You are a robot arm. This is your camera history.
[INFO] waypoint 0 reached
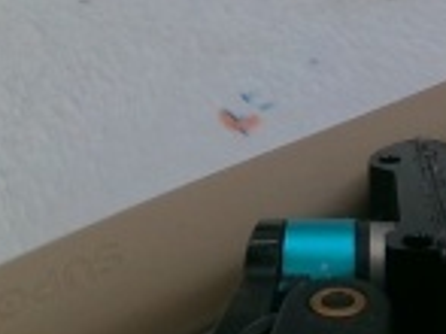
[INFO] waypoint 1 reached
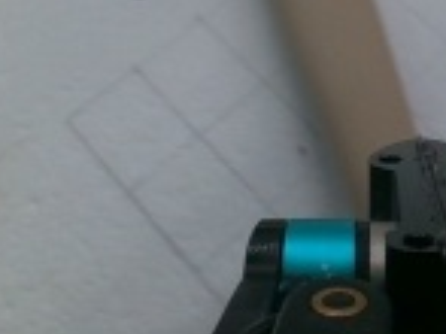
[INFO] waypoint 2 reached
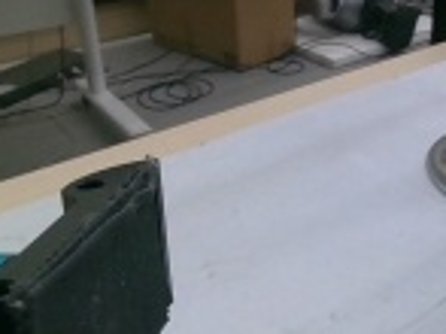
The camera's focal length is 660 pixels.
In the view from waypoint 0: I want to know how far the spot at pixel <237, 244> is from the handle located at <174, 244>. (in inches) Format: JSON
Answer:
{"value_in": 0.4}
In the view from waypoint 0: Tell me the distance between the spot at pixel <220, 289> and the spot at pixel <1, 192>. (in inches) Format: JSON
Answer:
{"value_in": 2.3}
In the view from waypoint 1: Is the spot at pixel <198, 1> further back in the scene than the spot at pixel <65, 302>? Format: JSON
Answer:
{"value": true}
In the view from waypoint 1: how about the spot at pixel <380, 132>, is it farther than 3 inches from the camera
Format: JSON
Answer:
{"value": true}
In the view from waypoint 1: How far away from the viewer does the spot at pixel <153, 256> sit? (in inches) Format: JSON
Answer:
{"value_in": 5.7}
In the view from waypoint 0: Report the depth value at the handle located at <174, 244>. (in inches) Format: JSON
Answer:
{"value_in": 3.9}
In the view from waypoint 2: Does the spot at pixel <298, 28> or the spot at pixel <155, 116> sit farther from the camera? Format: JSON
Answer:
{"value": "spot at pixel <298, 28>"}
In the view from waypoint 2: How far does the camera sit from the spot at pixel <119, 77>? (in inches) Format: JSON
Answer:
{"value_in": 94.4}
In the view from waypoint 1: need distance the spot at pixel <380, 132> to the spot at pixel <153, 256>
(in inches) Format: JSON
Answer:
{"value_in": 2.2}
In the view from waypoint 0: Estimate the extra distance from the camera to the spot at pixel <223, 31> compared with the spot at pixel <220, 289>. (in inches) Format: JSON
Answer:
{"value_in": 2.2}
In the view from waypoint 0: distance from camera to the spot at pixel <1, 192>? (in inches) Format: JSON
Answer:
{"value_in": 5.4}
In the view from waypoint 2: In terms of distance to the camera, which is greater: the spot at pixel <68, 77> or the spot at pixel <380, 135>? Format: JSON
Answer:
{"value": "spot at pixel <68, 77>"}
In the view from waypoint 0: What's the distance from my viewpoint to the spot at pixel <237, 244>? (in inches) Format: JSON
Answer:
{"value_in": 3.8}
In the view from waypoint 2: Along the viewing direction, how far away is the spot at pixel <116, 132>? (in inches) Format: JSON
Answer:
{"value_in": 77.1}
